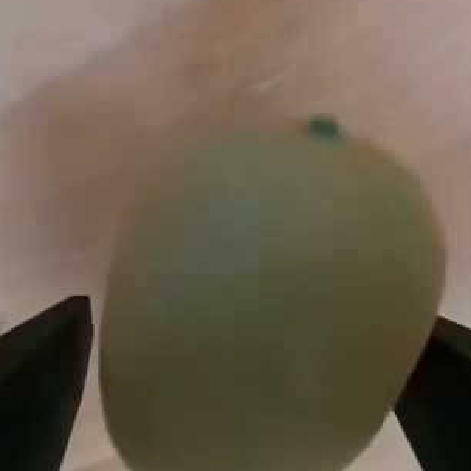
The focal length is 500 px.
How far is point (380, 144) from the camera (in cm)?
10.0
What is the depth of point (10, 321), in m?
0.13
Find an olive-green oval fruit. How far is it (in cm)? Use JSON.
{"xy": [270, 309], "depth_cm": 8.2}
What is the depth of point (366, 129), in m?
0.10
